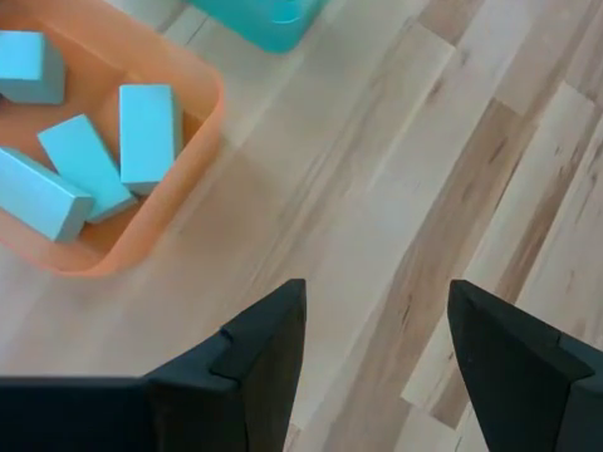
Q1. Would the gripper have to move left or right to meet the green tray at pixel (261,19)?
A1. left

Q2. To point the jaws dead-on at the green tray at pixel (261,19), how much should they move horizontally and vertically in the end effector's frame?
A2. Go 6.5 cm to the left and 9.3 cm up.

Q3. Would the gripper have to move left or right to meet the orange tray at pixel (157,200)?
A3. left

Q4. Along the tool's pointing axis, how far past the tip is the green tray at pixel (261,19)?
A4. About 18.8 cm, forward only.

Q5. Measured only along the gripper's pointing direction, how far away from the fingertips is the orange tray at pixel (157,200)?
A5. 10.1 cm from the fingertips.

